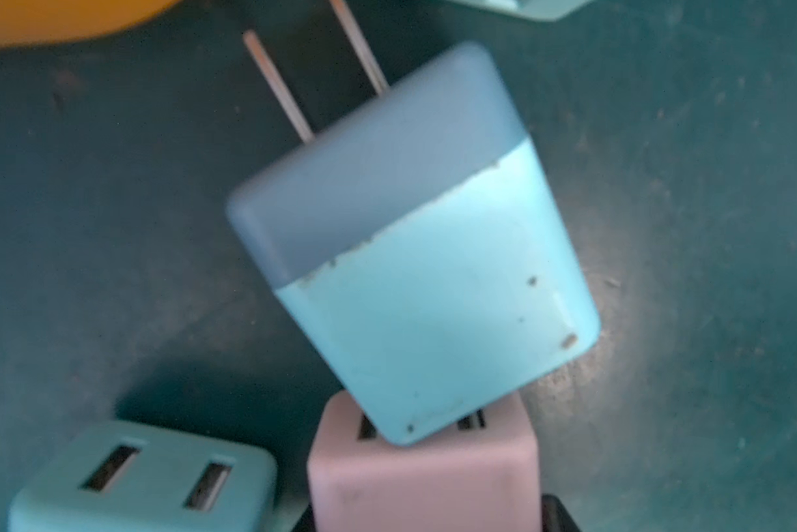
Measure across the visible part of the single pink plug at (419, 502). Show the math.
True size ≈ 3.7 cm
Endpoints: (312, 502), (541, 502)
Size in the image = 541 − 312 = 229 px
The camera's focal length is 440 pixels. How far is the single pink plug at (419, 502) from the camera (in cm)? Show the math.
Depth = focal length × true size ÷ size in the image = 440 × 3.7 ÷ 229 = 7.1 cm
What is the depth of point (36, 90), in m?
0.075
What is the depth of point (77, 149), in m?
0.078
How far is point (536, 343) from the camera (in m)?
0.064
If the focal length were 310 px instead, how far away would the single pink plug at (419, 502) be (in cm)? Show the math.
Depth = focal length × true size ÷ size in the image = 310 × 3.7 ÷ 229 = 5.0 cm
